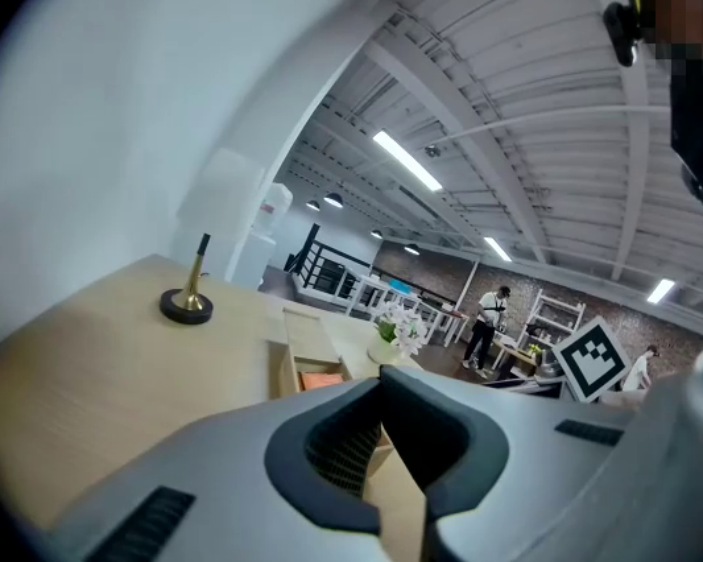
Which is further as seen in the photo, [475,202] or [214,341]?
[475,202]

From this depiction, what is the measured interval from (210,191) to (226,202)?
0.038 meters

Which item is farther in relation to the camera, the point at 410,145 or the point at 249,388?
the point at 410,145

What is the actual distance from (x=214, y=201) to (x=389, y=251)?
195.81 inches

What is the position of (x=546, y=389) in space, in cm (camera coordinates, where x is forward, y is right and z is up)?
(11.8, 17.3, -10.4)

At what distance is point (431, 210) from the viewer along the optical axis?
13.283ft

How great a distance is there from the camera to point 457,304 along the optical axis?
4137 mm

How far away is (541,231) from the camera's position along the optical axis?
8.382 ft

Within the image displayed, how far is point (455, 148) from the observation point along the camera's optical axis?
2030mm

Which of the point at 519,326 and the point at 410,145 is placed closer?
the point at 410,145

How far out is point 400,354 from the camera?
1.897 feet

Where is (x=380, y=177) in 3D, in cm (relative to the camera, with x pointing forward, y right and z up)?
(387.2, 57.5, 220.0)

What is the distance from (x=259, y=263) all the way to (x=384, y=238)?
13.156 ft

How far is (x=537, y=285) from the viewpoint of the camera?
3253 mm

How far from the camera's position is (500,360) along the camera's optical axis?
320.1cm

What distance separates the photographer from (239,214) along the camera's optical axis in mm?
392

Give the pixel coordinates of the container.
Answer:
(281, 366)

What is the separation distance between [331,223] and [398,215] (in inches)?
64.66
